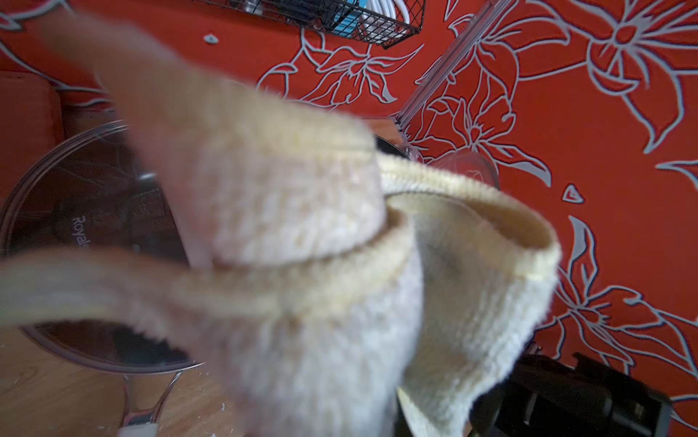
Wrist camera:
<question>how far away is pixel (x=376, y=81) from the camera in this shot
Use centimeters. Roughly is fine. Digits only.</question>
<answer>65</answer>
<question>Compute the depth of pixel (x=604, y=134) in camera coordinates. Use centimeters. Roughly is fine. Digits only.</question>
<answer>48</answer>
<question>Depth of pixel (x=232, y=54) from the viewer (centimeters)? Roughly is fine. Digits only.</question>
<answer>43</answer>
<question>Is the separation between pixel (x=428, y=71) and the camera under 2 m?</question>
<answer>yes</answer>
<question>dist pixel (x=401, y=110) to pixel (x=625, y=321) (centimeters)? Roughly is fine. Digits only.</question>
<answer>75</answer>
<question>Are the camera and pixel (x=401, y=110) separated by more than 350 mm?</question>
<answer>yes</answer>
